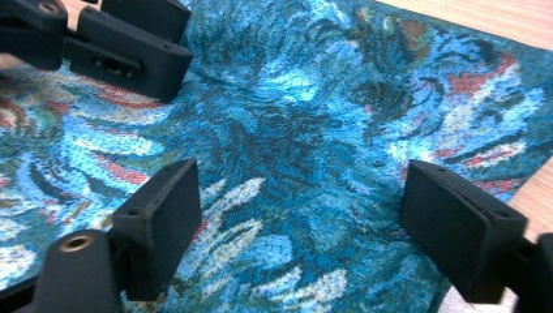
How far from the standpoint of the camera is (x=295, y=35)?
0.412 feet

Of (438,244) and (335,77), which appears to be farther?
(335,77)

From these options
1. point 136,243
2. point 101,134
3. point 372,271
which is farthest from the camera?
point 101,134

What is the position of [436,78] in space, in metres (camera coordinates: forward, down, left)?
(0.108, -0.030, -0.061)

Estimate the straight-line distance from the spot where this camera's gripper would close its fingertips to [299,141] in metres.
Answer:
0.012

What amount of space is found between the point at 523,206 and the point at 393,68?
0.240ft

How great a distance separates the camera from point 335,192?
10.4cm

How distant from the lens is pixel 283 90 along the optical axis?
12.8cm

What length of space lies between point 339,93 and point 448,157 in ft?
0.158

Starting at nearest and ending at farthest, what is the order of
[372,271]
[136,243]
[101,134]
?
1. [136,243]
2. [372,271]
3. [101,134]

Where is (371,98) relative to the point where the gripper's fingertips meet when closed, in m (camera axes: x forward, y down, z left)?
(0.004, -0.030, -0.030)

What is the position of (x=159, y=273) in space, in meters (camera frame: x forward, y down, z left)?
(0.064, 0.027, 0.027)

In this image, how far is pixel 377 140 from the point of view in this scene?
0.111m

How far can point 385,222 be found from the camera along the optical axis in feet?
0.323

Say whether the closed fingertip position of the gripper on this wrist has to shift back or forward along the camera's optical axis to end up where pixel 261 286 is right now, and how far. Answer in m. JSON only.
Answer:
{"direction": "back", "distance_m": 0.024}

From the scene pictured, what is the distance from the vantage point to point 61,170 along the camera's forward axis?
0.338 feet

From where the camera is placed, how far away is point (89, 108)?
0.377 ft

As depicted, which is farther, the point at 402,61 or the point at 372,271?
the point at 402,61

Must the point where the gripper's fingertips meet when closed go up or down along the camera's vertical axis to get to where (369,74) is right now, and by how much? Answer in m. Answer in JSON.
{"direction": "up", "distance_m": 0.040}

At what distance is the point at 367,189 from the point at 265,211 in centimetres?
3.8

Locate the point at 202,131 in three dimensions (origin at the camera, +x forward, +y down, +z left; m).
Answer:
(0.115, -0.010, 0.030)

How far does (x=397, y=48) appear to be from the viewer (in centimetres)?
11.2

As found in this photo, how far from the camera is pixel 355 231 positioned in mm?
97

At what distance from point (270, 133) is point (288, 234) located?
0.040 metres

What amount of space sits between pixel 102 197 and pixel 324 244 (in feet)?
0.262

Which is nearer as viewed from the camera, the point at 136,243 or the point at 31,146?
the point at 136,243

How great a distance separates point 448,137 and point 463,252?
0.178 ft
